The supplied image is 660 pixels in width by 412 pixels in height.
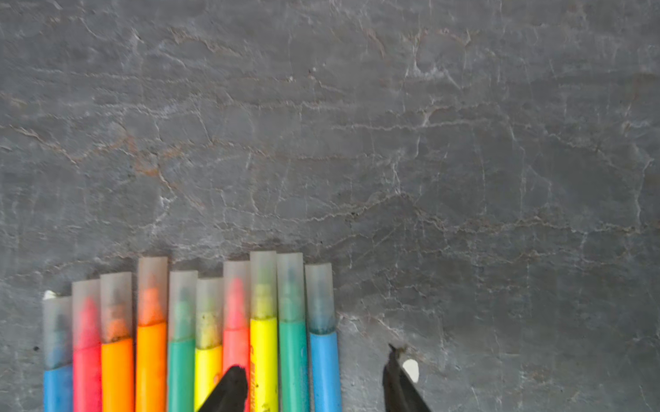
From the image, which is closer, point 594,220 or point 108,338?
point 108,338

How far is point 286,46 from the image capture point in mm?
193

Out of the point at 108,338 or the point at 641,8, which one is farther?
the point at 641,8

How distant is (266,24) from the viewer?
19.4 cm

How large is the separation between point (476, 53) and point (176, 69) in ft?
0.63

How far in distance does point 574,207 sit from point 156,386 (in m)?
0.26

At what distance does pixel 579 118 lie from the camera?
7.77 inches

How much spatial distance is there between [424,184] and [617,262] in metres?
0.12

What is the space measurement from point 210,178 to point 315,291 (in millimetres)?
91

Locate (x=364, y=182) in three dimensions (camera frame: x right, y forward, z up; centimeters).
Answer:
(2.1, 18.6, 1.4)

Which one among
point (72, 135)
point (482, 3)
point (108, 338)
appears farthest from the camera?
point (482, 3)

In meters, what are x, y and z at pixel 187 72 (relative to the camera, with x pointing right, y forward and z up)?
(-0.092, 0.188, 0.080)

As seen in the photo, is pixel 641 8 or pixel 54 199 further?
pixel 641 8

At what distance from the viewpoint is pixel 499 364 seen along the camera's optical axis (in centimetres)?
17.7

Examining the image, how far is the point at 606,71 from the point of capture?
20.2 cm

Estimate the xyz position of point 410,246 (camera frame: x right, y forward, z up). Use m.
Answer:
(0.048, 0.183, -0.023)

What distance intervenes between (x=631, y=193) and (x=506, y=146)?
79 mm

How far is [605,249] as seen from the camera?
18.9 cm

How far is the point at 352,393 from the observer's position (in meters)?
0.17

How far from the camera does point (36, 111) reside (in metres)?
0.18

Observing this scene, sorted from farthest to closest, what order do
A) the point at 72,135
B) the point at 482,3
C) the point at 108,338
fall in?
1. the point at 482,3
2. the point at 72,135
3. the point at 108,338

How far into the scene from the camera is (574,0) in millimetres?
206

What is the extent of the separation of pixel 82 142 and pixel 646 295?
352 mm
